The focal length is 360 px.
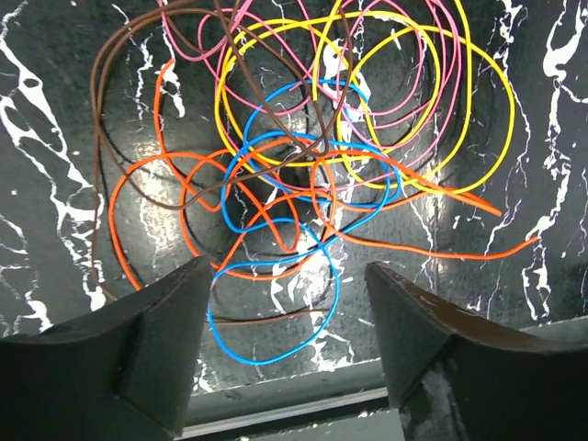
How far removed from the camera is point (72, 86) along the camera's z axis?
0.585 feet

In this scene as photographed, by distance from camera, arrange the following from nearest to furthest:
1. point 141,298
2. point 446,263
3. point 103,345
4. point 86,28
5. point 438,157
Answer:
point 103,345, point 141,298, point 86,28, point 438,157, point 446,263

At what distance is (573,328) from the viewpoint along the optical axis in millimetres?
267

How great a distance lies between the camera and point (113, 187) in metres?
0.194

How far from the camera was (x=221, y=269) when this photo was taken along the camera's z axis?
0.210 m

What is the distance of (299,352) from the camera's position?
236 mm

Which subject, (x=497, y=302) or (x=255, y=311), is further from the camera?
(x=497, y=302)

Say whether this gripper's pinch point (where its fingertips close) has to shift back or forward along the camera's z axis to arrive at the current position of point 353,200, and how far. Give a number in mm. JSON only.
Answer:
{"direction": "forward", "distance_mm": 64}

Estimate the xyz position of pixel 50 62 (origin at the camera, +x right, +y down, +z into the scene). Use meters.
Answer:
(-0.121, -0.080, 0.174)

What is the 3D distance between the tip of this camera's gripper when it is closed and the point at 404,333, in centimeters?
6.2

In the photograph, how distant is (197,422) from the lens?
0.248 metres

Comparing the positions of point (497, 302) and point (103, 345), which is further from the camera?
point (497, 302)

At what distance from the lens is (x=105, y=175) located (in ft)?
0.628

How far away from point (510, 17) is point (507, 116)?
53 mm

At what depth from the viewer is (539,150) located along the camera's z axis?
220 millimetres

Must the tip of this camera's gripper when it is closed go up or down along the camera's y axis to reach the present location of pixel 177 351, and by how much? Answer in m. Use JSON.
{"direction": "down", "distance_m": 0.019}

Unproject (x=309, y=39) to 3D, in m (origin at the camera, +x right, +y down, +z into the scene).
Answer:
(0.007, -0.096, 0.186)

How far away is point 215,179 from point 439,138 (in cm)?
13.2

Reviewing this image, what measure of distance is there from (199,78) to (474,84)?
0.504 ft

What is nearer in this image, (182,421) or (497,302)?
(182,421)

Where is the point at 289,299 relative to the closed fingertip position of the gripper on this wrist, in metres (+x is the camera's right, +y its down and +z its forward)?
(-0.002, 0.028, 0.076)

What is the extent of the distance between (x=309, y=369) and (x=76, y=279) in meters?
0.155

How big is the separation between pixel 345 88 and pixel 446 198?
0.096 metres

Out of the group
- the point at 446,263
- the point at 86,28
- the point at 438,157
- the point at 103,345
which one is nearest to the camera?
the point at 103,345

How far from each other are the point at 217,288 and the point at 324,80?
5.26 inches

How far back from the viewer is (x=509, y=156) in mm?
219

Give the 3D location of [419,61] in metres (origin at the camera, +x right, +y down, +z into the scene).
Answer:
(0.068, -0.090, 0.196)
